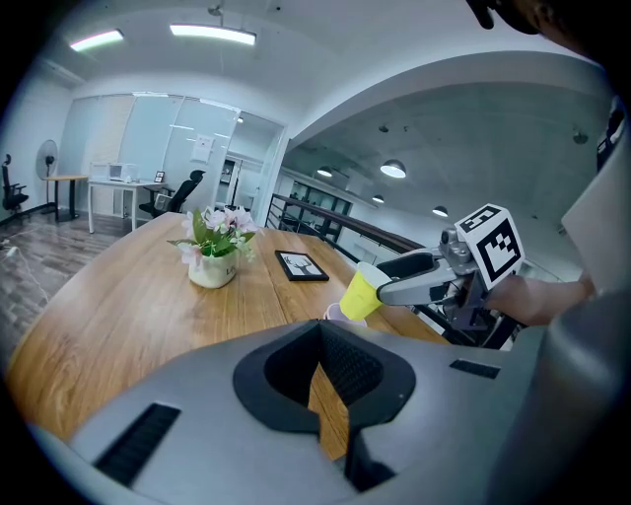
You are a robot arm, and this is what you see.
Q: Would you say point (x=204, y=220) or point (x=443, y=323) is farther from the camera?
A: point (x=443, y=323)
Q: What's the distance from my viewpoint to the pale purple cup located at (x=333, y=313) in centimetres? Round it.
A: ~26 centimeters
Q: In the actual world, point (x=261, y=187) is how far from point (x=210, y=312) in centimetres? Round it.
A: ~355 centimeters
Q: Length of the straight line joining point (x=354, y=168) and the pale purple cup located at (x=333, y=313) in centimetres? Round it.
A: ~638 centimeters
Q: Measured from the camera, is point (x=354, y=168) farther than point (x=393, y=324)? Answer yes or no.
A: yes
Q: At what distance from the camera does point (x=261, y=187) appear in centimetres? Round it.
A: ~325 centimeters
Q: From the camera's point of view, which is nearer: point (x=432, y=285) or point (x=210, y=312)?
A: point (x=432, y=285)
